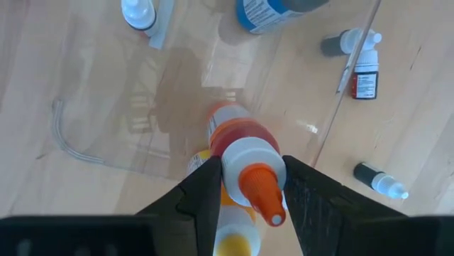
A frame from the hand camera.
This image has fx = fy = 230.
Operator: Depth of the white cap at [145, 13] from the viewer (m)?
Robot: 0.129
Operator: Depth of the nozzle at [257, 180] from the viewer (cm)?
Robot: 8.5
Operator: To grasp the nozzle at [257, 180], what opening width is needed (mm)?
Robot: 11
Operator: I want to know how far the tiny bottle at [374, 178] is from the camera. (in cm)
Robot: 20.7
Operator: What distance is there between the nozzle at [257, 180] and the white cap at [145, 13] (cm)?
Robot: 11.0
